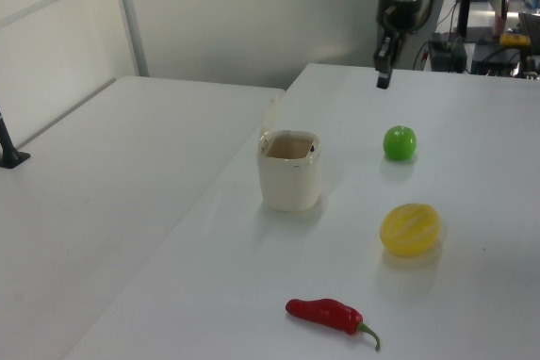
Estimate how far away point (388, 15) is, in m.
0.992
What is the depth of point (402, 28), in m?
1.001
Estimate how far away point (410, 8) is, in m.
0.977
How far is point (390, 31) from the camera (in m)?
1.006
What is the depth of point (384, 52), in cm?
101.7
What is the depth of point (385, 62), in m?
1.025
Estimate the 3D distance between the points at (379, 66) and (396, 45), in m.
0.048
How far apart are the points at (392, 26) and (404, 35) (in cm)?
5.7
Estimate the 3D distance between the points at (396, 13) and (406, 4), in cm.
2.8
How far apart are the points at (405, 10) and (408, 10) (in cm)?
0.5
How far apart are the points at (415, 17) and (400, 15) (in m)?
0.031
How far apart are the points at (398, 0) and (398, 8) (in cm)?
1.4
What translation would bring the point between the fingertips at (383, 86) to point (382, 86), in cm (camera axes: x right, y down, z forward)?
-0.4, 0.3, -1.4
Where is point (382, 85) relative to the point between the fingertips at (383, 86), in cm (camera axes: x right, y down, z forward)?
-0.5, 0.2, -1.6
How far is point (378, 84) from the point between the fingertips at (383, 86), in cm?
1.8
